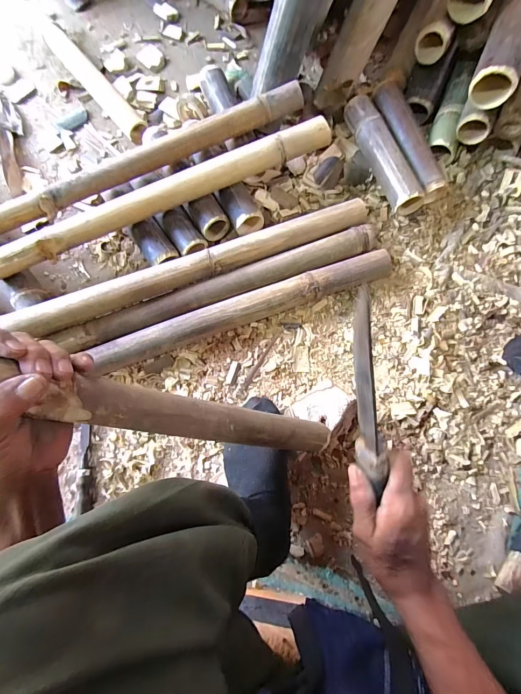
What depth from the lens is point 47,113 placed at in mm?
747

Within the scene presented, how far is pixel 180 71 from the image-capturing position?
2.519ft

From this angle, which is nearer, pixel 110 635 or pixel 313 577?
pixel 110 635

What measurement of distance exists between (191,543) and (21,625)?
0.103 meters

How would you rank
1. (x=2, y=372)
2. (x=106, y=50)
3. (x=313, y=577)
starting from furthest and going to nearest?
(x=106, y=50) → (x=313, y=577) → (x=2, y=372)

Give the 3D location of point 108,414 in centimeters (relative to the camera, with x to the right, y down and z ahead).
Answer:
(-14.1, 6.3, 31.2)

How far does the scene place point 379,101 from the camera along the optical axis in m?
0.664

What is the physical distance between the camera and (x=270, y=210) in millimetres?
673

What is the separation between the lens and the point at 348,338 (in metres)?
0.629

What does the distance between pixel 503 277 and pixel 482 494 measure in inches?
15.72

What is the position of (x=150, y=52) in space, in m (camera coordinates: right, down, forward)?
(-0.254, -0.680, 0.772)

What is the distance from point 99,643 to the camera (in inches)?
5.58

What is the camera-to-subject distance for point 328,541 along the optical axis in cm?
55.5

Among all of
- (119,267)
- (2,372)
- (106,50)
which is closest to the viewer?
(2,372)

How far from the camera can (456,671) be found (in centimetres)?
29.3

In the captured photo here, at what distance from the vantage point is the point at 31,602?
136 millimetres

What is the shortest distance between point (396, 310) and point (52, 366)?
56.6 cm

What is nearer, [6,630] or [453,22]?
[6,630]

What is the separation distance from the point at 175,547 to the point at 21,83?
1.042 meters

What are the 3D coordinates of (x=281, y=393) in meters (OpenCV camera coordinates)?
(0.039, 0.085, 0.614)

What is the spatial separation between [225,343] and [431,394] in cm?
37.7

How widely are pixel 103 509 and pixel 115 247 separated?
602 mm

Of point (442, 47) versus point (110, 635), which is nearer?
point (110, 635)
